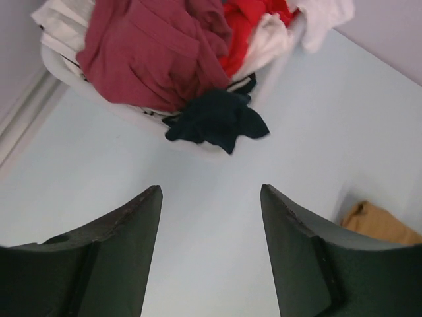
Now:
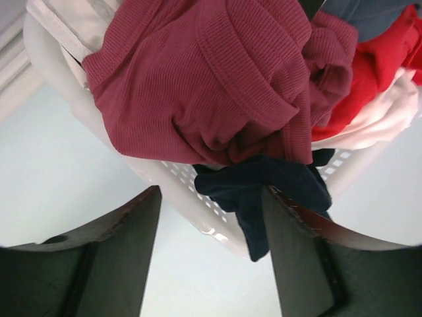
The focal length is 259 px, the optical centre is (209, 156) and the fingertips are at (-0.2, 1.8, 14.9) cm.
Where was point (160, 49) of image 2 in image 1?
[115, 32]
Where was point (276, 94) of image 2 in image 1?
[179, 31]
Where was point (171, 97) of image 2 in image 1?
[125, 53]
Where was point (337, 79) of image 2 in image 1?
[218, 22]
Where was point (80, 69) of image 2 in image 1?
[77, 67]
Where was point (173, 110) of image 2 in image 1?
[129, 61]
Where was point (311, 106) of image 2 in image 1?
[208, 40]
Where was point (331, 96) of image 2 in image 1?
[222, 35]
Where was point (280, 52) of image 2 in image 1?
[168, 6]
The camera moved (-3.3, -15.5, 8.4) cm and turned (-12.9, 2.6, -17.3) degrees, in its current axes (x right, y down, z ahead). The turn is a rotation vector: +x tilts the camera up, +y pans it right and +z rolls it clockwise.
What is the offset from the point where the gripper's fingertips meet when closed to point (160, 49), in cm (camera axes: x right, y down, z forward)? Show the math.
Same point in image 1: (115, 32)
Lens distortion: small
With the camera's turn undone = (115, 32) rotated by (12.9, -2.6, 17.3) degrees = (143, -82)
Parallax in y = -82 - 49 = -131 px
Pixels from centre = -82 - 156 = -238 px
Depth = (focal length · move down - pixels from centre · move ahead) / parallax = (259 · (-15.5) - (-238) · 8.4) / (-131) = (-4014.5 - (-1999.2)) / (-131) = -2015.3 / (-131) = 15.4 cm
Right of the camera = (x - centre x) · depth / focal length = (160 - 209) · 15.4 / 259 = -2.9 cm
Down from the camera = (y - centre y) · depth / focal length = (49 - 156) · 15.4 / 259 = -6.4 cm
From the fingertips = (right, down, depth) - fingertips = (-2.9, -6.4, 15.4) - (-0.2, 1.8, 14.9) = (-2.7, -8.2, 0.5) cm
Between the fingers? no
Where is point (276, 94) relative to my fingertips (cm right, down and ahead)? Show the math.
Same point in image 1: (179, 31)
Lens distortion: small
With the camera's turn undone = (179, 31) rotated by (12.9, -2.6, 17.3) degrees = (216, -57)
Parallax in y = -57 - 94 = -151 px
Pixels from centre = -57 - 156 = -213 px
Depth = (focal length · move down - pixels from centre · move ahead) / parallax = (259 · (-15.5) - (-213) · 8.4) / (-151) = (-4014.5 - (-1789.2)) / (-151) = -2225.3 / (-151) = 14.7 cm
Right of the camera = (x - centre x) · depth / focal length = (276 - 209) · 14.7 / 259 = 3.8 cm
Down from the camera = (y - centre y) · depth / focal length = (94 - 156) · 14.7 / 259 = -3.5 cm
From the fingertips = (right, down, depth) - fingertips = (3.8, -3.5, 14.7) - (-0.2, 1.8, 14.9) = (4.0, -5.3, -0.2) cm
Between the fingers? no
